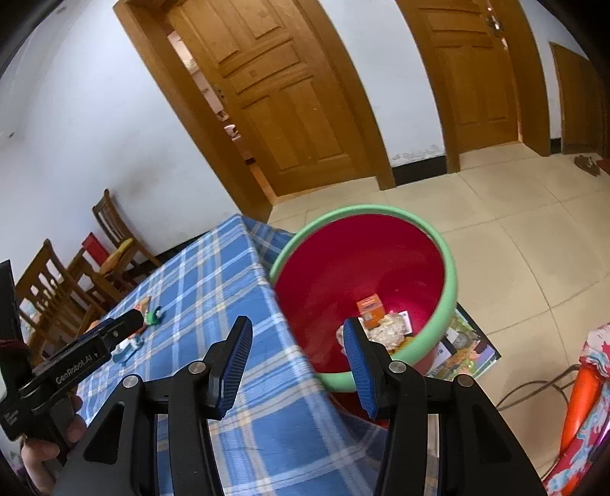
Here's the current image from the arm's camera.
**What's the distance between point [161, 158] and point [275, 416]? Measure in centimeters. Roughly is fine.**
162

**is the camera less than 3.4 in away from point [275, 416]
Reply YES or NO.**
NO

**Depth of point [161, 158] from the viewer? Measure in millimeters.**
1249

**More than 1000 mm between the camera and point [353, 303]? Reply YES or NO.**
NO

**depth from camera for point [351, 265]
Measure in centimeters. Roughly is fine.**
40

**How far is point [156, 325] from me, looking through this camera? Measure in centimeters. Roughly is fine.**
33

